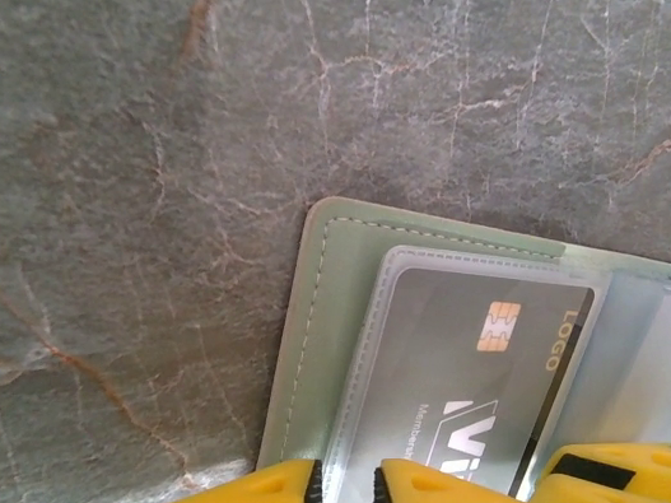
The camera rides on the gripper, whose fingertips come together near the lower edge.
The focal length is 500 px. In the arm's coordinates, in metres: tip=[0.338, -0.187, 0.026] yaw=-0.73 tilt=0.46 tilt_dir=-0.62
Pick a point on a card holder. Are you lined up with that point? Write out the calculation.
Card holder: pixel (322, 308)
Where the gripper would land: (332, 459)
Offset right in the image ~ 0.002 m
Offset up in the image ~ 0.031 m
Image right, in the arm's axes = (cos(yaw), sin(yaw)) = (cos(-0.73), sin(-0.73)) = (0.745, -0.667)
Image up, in the arm's axes = (-sin(yaw), cos(yaw)) = (0.667, 0.745)
Move = offset right * image right + offset up * image up = 0.002 * (0.745, -0.667) + 0.031 * (0.667, 0.745) = (0.022, 0.022) m
Target = tip + move = (0.338, -0.187) + (0.022, 0.022) = (0.360, -0.165) m
Length of the move = sqrt(0.022**2 + 0.022**2) = 0.031 m
Lined up (within 0.02 m)? 0.031 >= 0.02, so no
